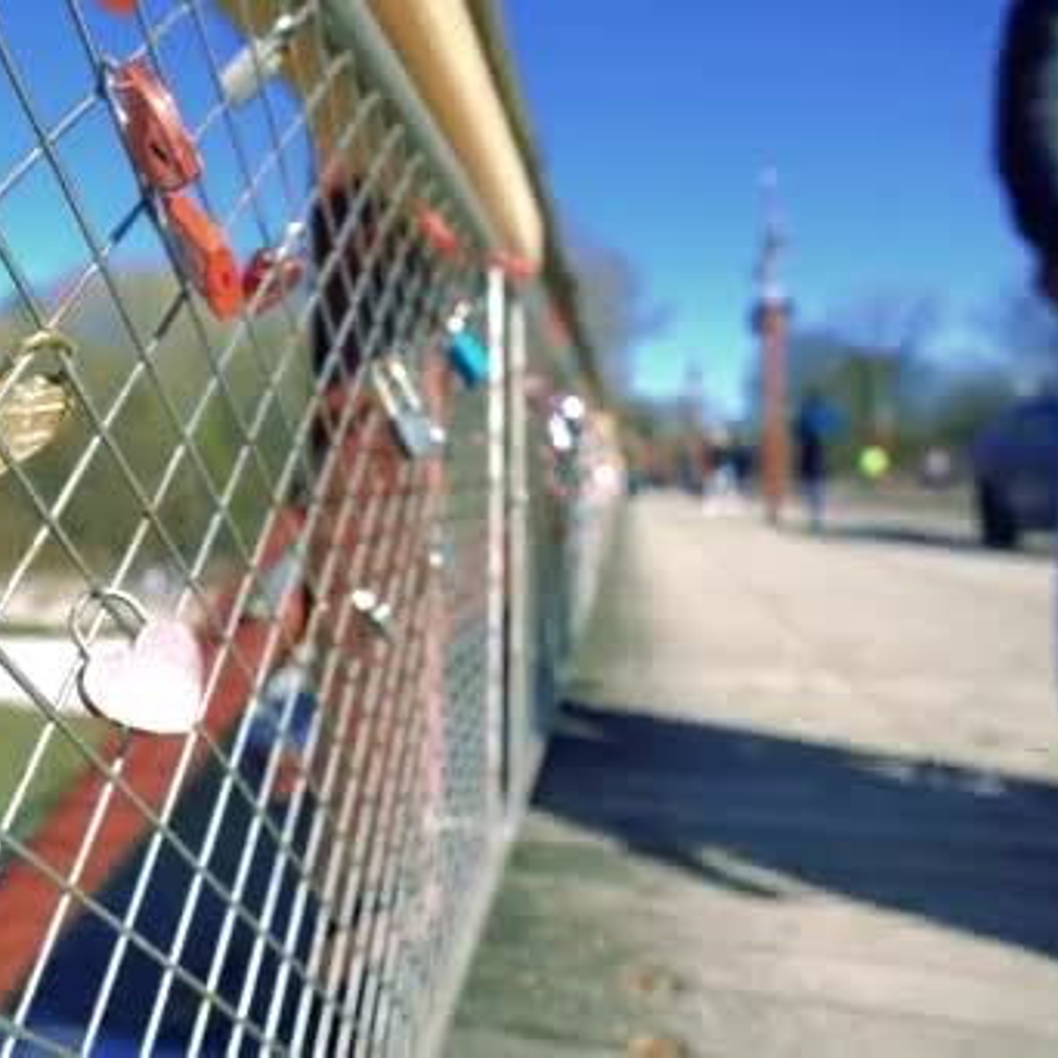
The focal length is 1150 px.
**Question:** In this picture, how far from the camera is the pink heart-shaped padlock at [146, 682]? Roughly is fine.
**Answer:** approx. 49 cm

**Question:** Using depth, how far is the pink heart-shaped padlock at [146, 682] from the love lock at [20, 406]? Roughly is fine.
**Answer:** approx. 13 cm

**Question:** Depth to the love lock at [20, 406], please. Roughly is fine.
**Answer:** approx. 47 cm

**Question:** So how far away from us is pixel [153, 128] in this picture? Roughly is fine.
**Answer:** approx. 50 cm

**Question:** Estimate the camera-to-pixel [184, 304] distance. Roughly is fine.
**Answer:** approx. 57 cm

